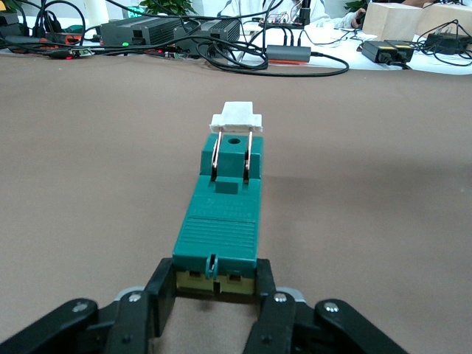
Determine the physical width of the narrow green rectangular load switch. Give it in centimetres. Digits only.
4.2

